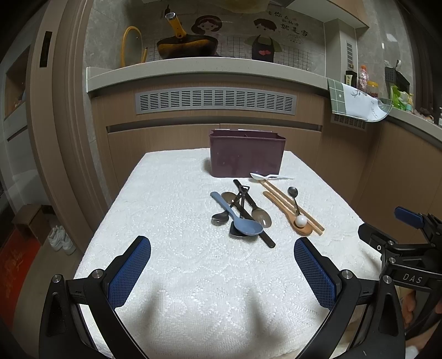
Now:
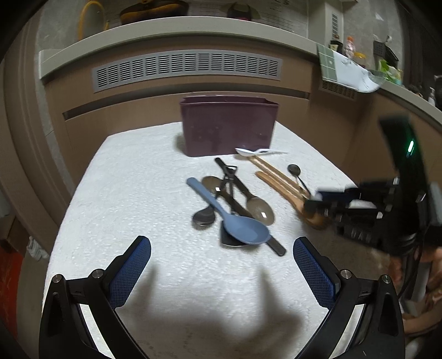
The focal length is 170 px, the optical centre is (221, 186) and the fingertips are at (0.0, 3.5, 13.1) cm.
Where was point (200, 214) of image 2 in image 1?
[218, 215]
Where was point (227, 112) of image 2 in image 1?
[245, 144]
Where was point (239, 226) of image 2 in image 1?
[244, 226]
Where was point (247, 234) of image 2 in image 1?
[248, 229]
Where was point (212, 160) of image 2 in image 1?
[231, 180]
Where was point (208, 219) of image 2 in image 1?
[223, 219]
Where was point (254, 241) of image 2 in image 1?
[252, 234]
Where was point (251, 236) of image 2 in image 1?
[251, 231]
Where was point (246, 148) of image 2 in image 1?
[259, 173]
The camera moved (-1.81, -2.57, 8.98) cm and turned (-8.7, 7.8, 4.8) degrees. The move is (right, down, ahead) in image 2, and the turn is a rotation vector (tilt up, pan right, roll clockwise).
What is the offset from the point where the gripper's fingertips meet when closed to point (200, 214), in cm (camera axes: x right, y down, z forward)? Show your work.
Same point in image 1: (218, 215)
Lens distortion: small
Corrected for the turn = (218, 215) rotated by (8.7, -7.8, -4.8) degrees = (196, 190)
Disparity in y = 190 - 214 = -24 px
Pixels from centre = 190 - 186 = 4 px
Depth = (focal length · move down - pixels from centre · move ahead) / disparity = (170 · (-2.57) - 4 · 8.98) / (-24) = (-436.9 - 35.92) / (-24) = -472.82 / (-24) = 19.7 cm
Right of the camera = (x - centre x) · depth / focal length = (200 - 221) · 19.7 / 170 = -2.4 cm
Down from the camera = (y - centre y) · depth / focal length = (214 - 186) · 19.7 / 170 = 3.2 cm
From the fingertips = (right, down, depth) - fingertips = (-2.4, 3.2, 19.7) - (0.0, 3.5, 13.1) = (-2.4, -0.3, 6.6) cm
Between the fingers? no
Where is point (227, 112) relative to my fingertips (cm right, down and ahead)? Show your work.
Same point in image 1: (245, 144)
Lens distortion: small
Corrected for the turn = (245, 144) rotated by (8.7, -7.8, -4.8) degrees = (217, 115)
Disparity in x = 217 - 227 = -10 px
Pixels from centre = 217 - 221 = -4 px
Depth = (focal length · move right - pixels from centre · move ahead) / disparity = (170 · (-1.81) - (-4) · 8.98) / (-10) = (-307.7 - (-35.92)) / (-10) = -271.78 / (-10) = 27.2 cm
Right of the camera ≈ 1.1 cm
Down from the camera ≈ -12.7 cm
From the fingertips = (right, down, depth) - fingertips = (1.1, -12.7, 27.2) - (0.0, 3.5, 13.1) = (1.1, -16.2, 14.1) cm
Between the fingers? no
